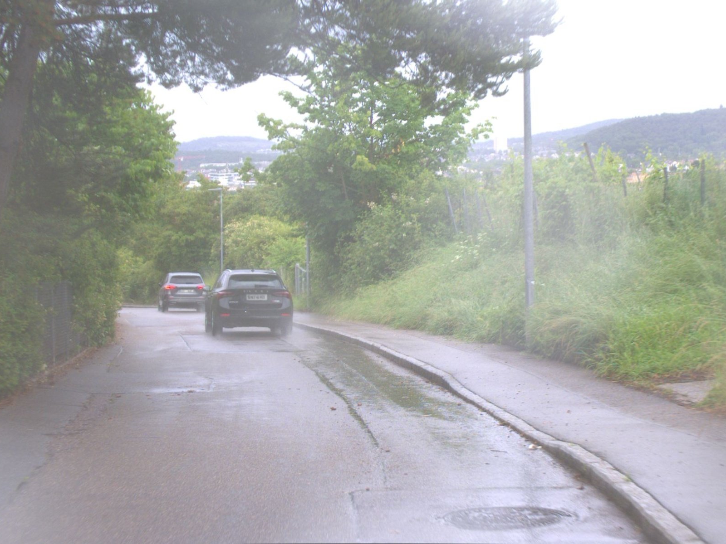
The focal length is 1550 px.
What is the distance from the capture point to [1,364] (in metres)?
15.4

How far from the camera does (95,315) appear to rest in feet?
80.4

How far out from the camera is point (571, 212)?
2956 cm

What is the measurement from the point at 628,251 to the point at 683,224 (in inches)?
75.4

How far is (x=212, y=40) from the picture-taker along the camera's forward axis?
16.7m

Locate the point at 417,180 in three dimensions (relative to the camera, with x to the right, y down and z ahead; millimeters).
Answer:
(1531, -2538, 43461)

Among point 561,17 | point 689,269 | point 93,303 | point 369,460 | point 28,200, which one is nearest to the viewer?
point 369,460

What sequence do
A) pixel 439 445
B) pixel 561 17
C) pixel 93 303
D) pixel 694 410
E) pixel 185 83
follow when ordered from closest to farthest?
pixel 439 445 → pixel 694 410 → pixel 561 17 → pixel 185 83 → pixel 93 303

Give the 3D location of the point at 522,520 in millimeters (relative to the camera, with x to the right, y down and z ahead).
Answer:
(911, 1409, 8882)

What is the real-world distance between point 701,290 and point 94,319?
9663mm

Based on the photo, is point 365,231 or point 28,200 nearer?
point 28,200

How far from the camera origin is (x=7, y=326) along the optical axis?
1623 cm

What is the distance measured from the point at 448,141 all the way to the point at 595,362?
87.3 feet

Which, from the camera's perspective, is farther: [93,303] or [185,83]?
[93,303]

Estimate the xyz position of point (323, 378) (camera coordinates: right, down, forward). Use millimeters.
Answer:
(-537, 1438, 21029)

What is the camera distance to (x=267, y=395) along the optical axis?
17856 millimetres

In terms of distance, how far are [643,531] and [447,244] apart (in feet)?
107

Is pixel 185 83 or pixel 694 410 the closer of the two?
pixel 694 410

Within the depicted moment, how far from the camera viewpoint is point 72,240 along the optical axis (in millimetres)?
19777

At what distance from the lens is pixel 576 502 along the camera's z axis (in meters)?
9.23

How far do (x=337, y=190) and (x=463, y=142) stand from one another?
4367 millimetres

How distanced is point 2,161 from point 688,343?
30.0 feet

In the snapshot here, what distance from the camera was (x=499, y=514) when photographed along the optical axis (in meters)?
8.95
